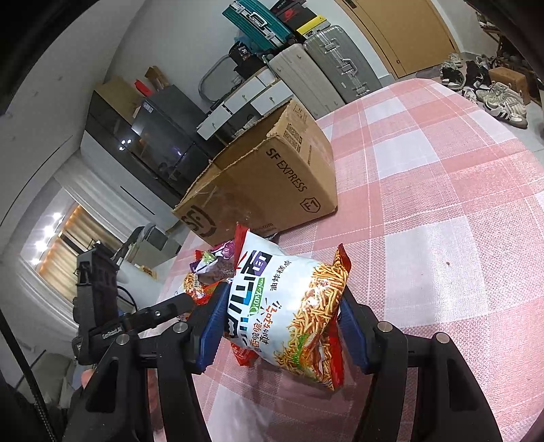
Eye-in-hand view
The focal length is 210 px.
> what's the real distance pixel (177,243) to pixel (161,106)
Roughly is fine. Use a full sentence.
The distance separating pixel (177,243) and pixel (161,106) is roughly 1665 millimetres.
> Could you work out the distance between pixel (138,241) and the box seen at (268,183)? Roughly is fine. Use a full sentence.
Taking depth into account, pixel (138,241) and the box seen at (268,183) are 2184 millimetres apart.
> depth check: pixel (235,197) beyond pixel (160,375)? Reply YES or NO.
YES
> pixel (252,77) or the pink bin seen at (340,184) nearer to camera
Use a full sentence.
I can't find the pink bin in this picture.
